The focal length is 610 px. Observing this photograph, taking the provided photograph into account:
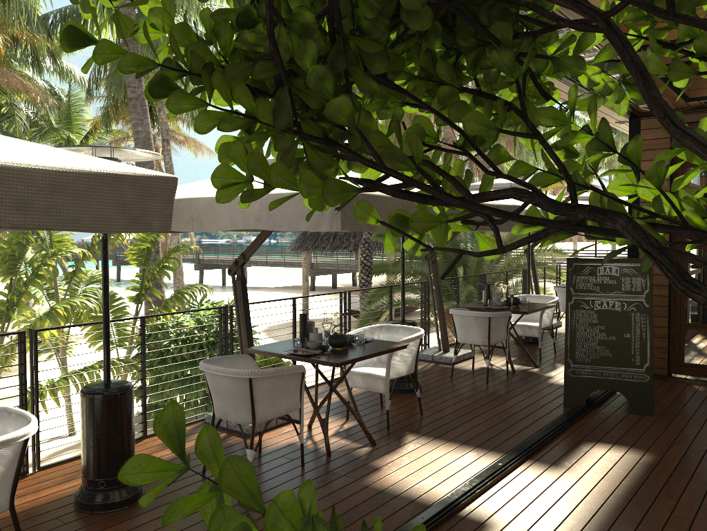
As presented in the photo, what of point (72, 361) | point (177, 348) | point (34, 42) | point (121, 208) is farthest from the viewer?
point (34, 42)

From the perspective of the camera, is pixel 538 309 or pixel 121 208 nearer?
pixel 121 208

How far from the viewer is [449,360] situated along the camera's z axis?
25.1 feet

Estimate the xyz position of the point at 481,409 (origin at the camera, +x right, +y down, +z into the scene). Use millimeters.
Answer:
(1192, 1449, 5699)

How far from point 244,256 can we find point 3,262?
14.9 ft

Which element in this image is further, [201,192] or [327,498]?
[201,192]

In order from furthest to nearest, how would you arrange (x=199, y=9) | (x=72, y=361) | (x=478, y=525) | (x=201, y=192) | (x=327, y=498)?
(x=72, y=361)
(x=199, y=9)
(x=201, y=192)
(x=327, y=498)
(x=478, y=525)

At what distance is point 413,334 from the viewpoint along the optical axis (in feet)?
17.3

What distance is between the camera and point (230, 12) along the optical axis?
1.44 feet

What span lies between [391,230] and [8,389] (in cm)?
1673

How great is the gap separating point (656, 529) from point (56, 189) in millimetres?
3456

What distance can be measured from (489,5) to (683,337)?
24.5 ft

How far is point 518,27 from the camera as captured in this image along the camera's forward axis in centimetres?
46

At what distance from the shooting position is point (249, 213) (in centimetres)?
359

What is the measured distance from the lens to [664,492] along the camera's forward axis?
3869 mm

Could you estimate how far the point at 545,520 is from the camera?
351 centimetres

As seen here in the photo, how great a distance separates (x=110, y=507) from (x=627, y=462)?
11.4ft

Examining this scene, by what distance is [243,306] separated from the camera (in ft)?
17.6

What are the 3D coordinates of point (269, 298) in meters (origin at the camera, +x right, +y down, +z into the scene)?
(-4.86, 2.58, 35.45)

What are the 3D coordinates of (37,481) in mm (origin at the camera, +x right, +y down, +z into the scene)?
(-2107, 1518, 4084)

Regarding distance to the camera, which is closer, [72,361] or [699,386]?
[699,386]

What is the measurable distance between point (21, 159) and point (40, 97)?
17.8 metres

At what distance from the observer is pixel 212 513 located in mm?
272
